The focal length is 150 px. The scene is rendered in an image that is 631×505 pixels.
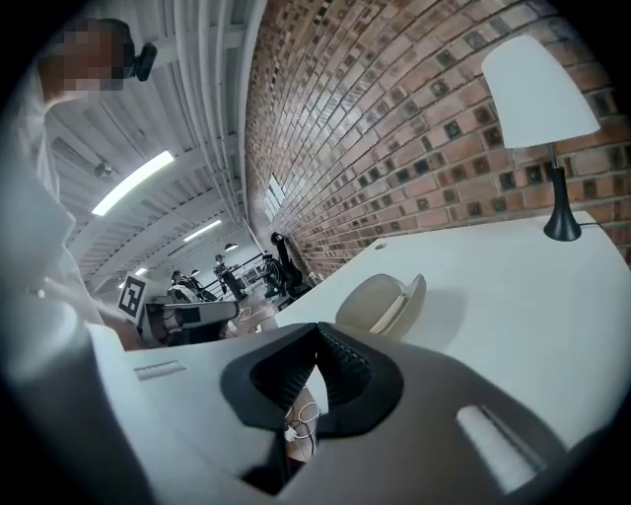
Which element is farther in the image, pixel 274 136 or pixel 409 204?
pixel 274 136

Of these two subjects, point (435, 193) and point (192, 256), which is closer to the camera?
point (435, 193)

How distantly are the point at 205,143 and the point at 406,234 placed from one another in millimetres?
2608

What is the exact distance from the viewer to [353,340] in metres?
0.08

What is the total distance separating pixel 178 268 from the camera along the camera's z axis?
2.94 metres

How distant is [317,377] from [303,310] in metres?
0.25

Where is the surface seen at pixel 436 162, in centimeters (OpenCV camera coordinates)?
(35.5, -27.0, 33.7)

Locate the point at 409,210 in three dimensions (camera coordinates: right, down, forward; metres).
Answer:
(0.349, -0.158, 0.506)

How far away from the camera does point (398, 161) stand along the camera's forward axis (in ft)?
1.43

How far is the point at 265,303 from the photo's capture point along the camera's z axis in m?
2.82

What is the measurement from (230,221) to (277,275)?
8.558 ft

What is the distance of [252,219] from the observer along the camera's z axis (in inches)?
136.83

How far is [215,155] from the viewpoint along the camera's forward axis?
1776 millimetres

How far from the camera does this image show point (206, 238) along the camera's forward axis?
10.822 ft

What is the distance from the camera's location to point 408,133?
13.80 inches

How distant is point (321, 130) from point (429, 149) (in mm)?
512

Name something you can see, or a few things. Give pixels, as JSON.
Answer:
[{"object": "case", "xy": [385, 301]}]

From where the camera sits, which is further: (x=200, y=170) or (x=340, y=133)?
(x=200, y=170)
